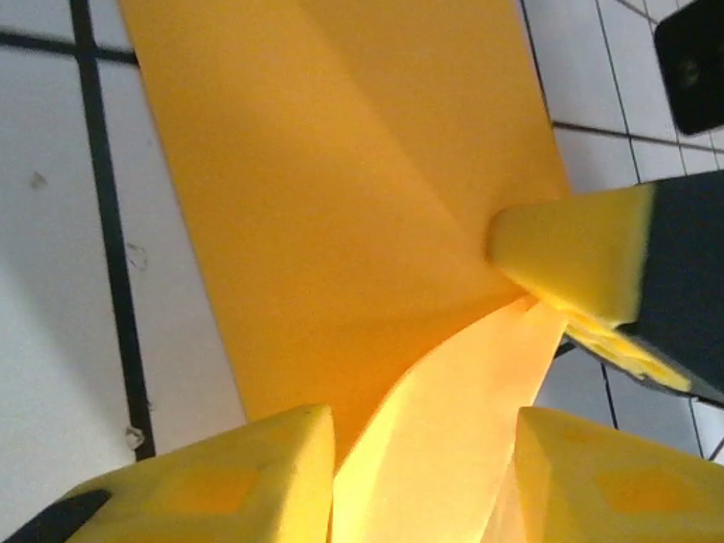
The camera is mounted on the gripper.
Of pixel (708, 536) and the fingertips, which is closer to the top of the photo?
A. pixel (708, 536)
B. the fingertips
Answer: B
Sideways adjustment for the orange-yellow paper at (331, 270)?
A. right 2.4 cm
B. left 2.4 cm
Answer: B
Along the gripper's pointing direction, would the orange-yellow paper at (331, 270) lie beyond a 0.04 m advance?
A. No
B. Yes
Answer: B
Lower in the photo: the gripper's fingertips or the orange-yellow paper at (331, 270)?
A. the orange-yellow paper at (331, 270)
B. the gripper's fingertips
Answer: B
